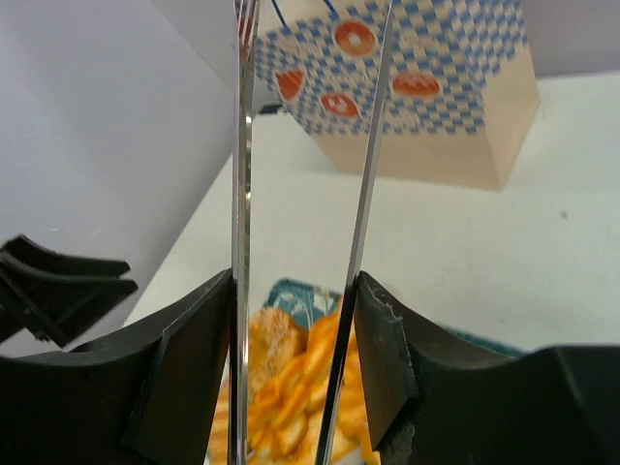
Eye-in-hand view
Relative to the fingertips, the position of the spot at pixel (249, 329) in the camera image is lower.
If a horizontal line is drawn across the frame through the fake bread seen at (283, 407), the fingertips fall above it.
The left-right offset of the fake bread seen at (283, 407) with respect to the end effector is 2 centimetres to the left.
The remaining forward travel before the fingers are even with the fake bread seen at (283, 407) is 3 centimetres.
